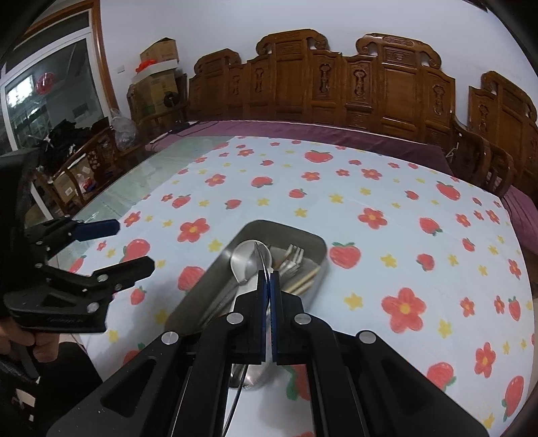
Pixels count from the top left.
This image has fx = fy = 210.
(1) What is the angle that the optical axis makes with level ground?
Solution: 41 deg
